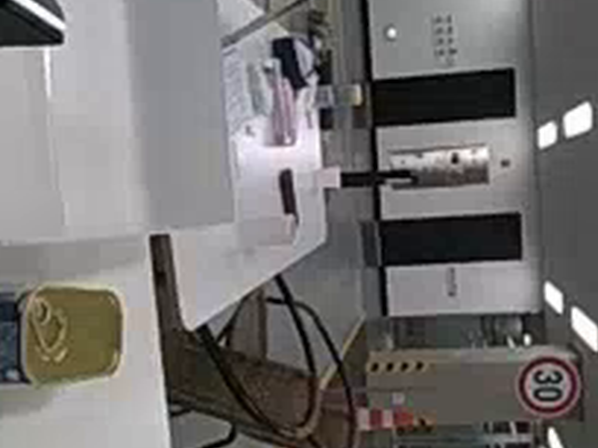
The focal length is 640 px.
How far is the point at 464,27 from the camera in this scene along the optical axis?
8.663m

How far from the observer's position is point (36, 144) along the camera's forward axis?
1.185 feet

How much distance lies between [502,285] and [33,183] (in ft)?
29.900

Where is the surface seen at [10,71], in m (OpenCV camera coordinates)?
(-0.153, -0.081, 0.360)

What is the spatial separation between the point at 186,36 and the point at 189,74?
0.033 meters

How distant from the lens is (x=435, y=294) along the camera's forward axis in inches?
347.53

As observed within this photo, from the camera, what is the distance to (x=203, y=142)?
1.901 feet

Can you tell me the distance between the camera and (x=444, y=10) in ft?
28.377

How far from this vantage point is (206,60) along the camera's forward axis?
57.8 centimetres

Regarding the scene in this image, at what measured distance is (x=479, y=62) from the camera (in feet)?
28.439

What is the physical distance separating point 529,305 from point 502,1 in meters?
4.271

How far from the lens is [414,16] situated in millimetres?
8632

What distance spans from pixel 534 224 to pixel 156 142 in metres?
8.882

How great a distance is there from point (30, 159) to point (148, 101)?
23.0 centimetres

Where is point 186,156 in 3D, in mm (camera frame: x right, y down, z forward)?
(-98, -59, 580)

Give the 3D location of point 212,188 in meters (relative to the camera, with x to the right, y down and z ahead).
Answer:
(-0.075, -0.030, 0.577)

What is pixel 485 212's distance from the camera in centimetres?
886.8
